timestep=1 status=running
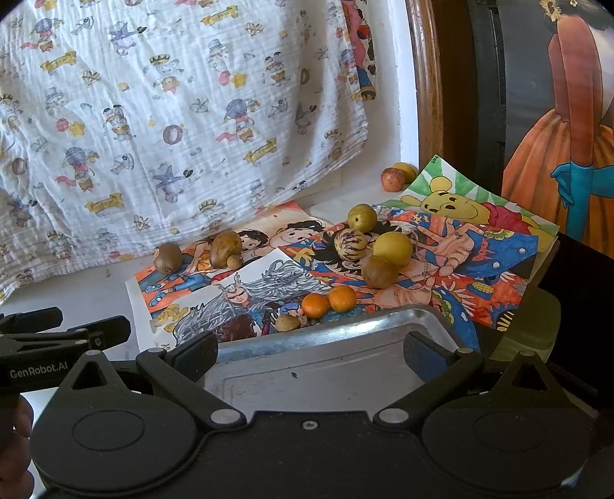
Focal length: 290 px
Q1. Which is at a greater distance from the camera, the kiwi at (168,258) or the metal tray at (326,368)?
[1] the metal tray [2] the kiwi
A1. [2] the kiwi

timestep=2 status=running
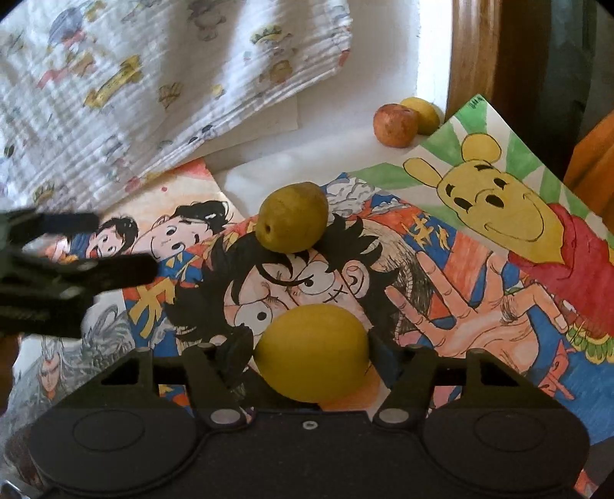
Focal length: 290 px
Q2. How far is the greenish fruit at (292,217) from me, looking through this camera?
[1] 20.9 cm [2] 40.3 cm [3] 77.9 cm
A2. [1] 20.9 cm

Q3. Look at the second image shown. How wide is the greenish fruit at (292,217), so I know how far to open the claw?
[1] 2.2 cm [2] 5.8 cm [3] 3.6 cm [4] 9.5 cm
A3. [2] 5.8 cm

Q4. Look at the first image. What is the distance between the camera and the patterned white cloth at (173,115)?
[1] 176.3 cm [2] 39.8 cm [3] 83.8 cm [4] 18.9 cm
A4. [2] 39.8 cm

